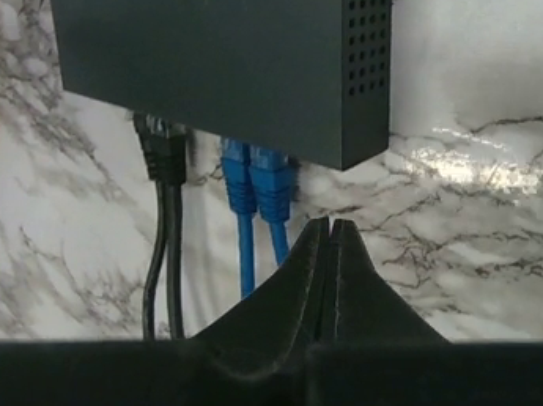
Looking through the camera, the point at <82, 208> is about 366 mm away.
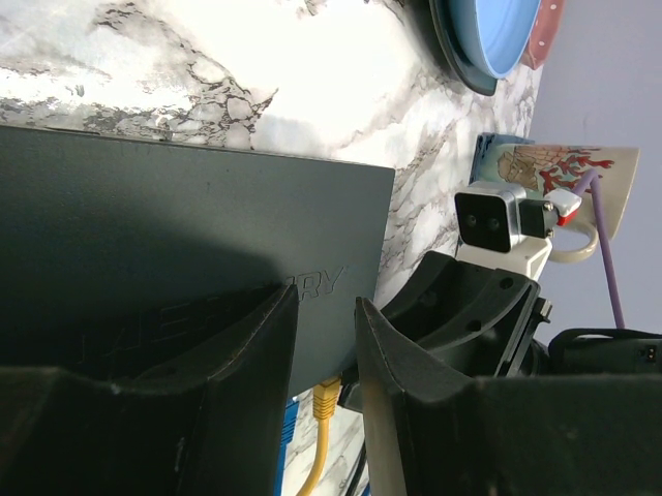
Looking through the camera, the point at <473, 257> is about 278 mm away.
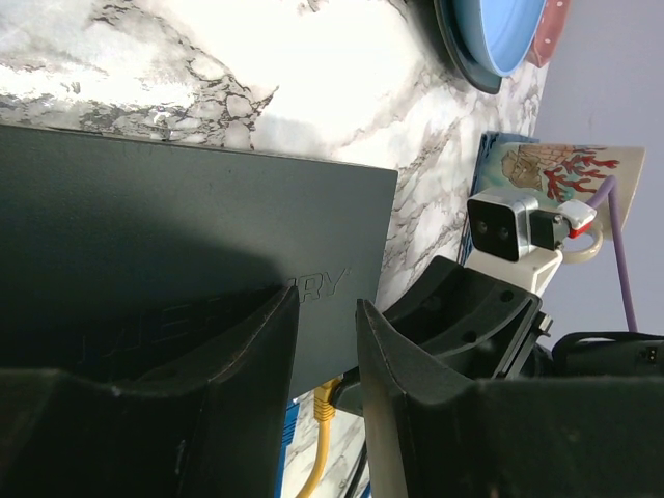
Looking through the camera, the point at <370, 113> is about 230 mm away.
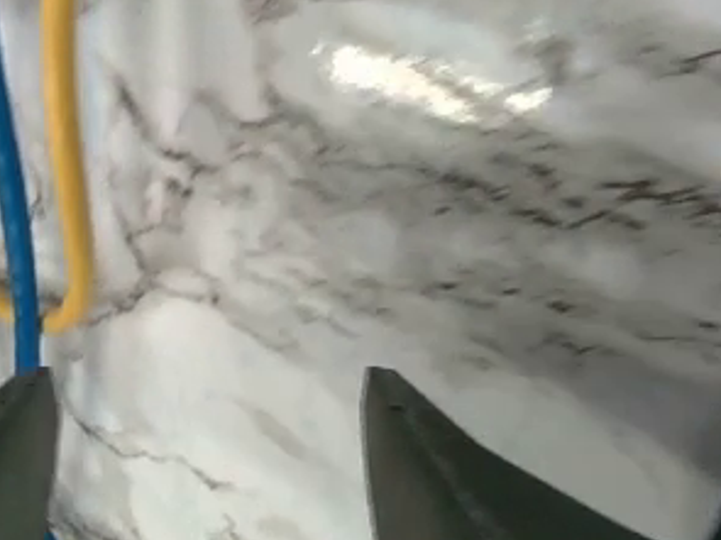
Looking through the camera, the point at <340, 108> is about 162 mm away.
